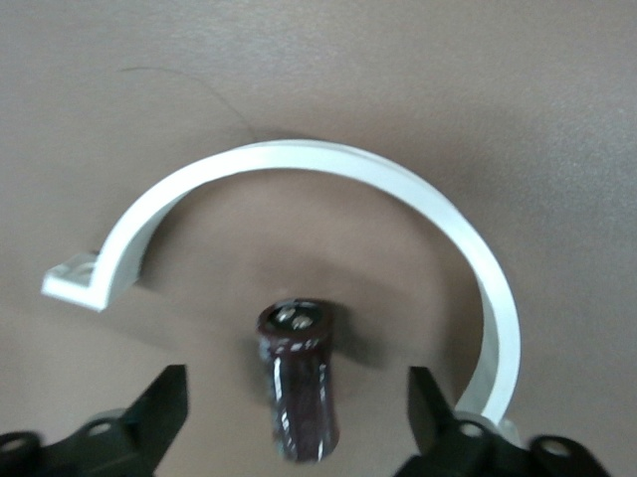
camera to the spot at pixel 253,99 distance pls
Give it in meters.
0.14 m

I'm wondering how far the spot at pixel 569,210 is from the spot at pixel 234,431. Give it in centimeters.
18 cm

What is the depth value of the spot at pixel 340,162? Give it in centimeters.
12 cm

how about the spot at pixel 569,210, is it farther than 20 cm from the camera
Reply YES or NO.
NO

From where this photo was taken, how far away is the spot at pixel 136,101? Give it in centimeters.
14 cm

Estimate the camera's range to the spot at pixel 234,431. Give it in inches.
8 in

